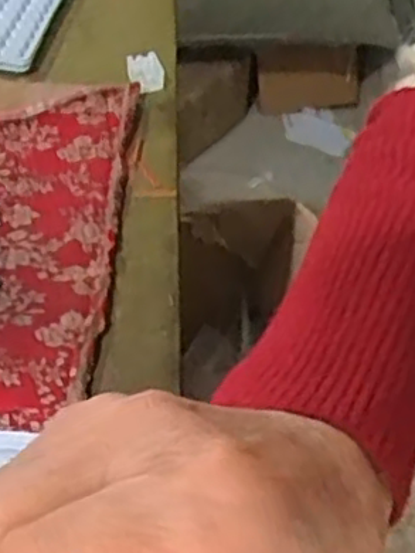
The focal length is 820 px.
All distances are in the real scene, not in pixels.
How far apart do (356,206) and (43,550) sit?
18.9 cm

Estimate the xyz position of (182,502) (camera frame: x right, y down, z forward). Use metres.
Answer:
(-0.005, 0.044, 0.164)

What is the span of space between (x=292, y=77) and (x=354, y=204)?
1.388 meters

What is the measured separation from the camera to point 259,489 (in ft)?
0.559

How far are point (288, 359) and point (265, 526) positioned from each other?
0.289 feet

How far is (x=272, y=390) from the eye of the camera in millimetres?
240

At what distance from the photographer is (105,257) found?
372 mm

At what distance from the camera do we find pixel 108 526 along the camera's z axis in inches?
6.27

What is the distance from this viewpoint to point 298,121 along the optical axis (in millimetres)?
1686

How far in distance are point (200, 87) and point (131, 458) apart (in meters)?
1.431

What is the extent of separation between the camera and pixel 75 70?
512mm

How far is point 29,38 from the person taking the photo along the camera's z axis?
0.498 m

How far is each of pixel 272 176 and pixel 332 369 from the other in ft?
4.138

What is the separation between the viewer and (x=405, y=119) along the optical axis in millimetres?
331

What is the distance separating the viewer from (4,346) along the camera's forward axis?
0.331 metres

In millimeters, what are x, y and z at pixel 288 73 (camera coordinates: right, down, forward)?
(157, -402, 1633)

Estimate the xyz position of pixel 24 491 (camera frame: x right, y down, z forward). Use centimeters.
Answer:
(-3.8, 4.4, 16.9)
